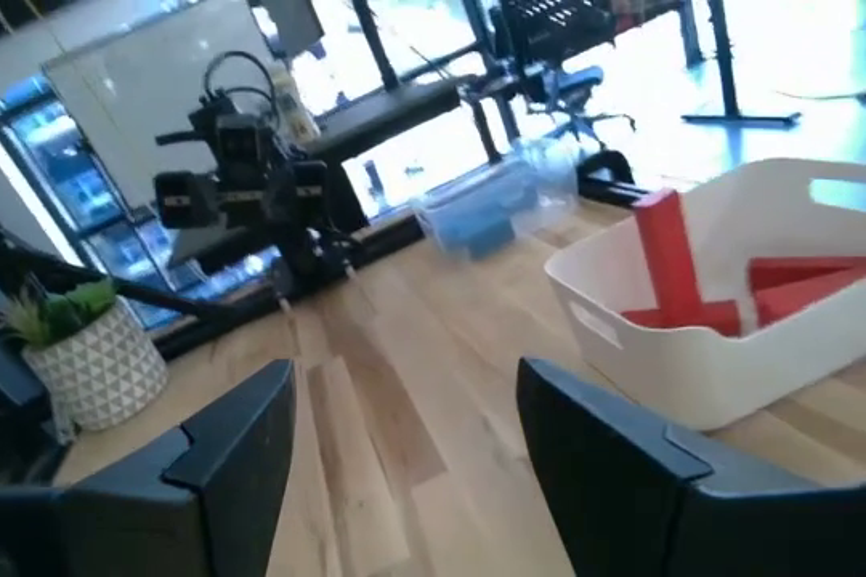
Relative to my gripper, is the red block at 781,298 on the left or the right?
right

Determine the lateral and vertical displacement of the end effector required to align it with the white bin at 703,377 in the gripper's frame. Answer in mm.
right 175 millimeters, down 88 millimeters

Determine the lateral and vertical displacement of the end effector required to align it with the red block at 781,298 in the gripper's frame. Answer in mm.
right 253 millimeters, down 63 millimeters

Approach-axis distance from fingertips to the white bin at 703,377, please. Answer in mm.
152 millimeters

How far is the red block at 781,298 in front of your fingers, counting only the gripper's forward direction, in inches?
8.2 inches

